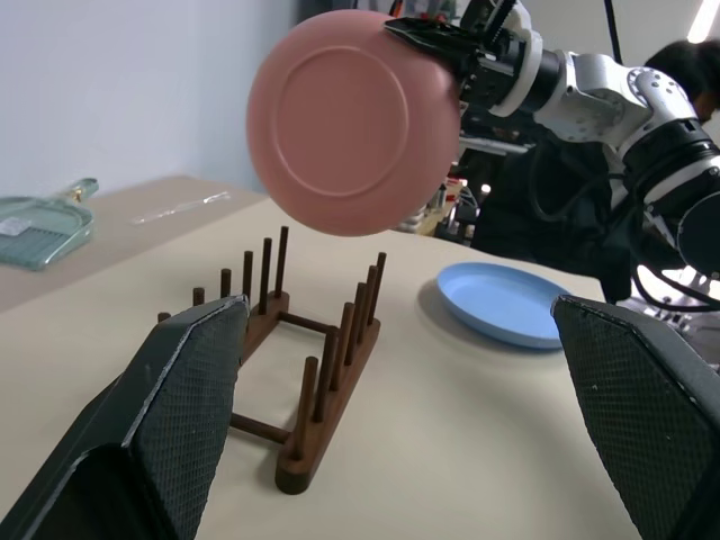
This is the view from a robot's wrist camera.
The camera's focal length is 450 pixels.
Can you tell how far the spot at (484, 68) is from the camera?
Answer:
approximately 13 inches
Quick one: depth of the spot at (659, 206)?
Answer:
approximately 13 inches
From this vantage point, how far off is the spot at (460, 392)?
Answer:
approximately 15 inches
